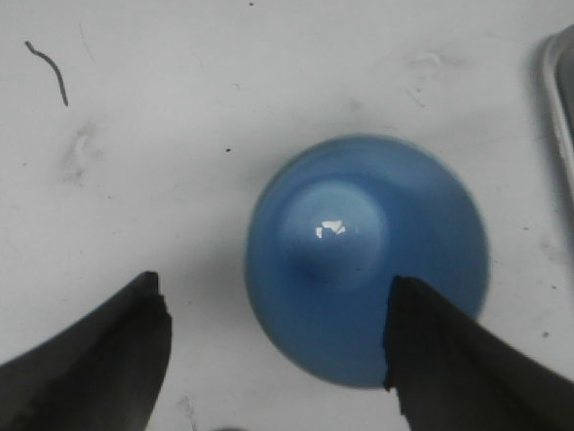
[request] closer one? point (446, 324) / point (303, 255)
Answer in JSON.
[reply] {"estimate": "point (446, 324)"}
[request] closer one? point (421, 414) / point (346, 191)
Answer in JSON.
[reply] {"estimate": "point (421, 414)"}
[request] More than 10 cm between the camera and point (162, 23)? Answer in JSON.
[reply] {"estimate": true}
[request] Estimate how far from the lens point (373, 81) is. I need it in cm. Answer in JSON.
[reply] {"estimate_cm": 22.8}
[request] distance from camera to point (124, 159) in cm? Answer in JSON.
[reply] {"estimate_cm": 22.2}
